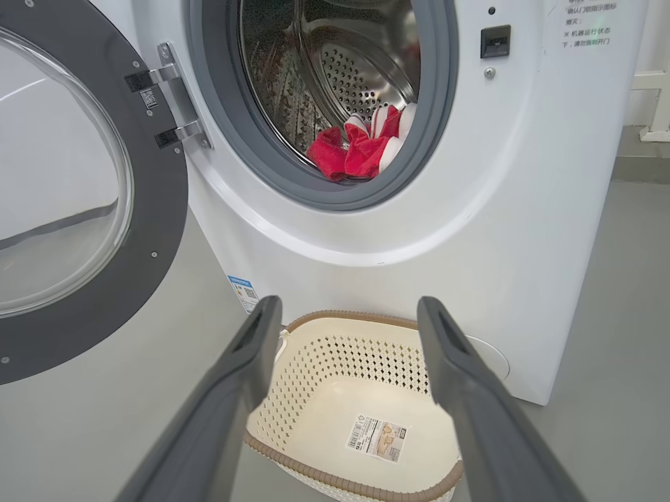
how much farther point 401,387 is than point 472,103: 23.6 centimetres
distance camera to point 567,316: 35.3 centimetres
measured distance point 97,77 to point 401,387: 57.8 centimetres
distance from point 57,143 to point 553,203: 52.5 centimetres
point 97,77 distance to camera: 38.4 centimetres
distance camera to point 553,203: 29.6 centimetres
